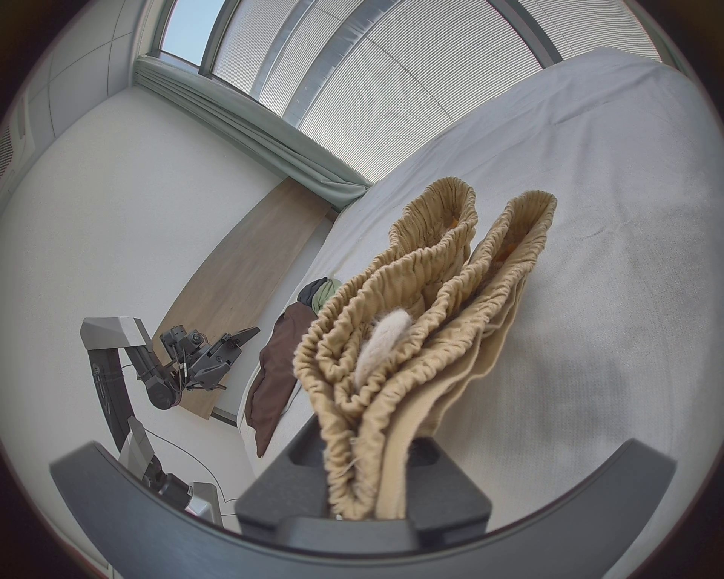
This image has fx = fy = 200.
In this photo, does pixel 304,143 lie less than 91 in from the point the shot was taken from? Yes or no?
yes

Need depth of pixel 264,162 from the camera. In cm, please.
113.2 cm

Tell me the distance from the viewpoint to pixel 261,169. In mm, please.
1147 mm

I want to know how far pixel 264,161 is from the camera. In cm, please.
113.0 cm

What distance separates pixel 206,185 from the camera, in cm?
89.7 cm

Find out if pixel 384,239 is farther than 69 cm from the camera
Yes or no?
no

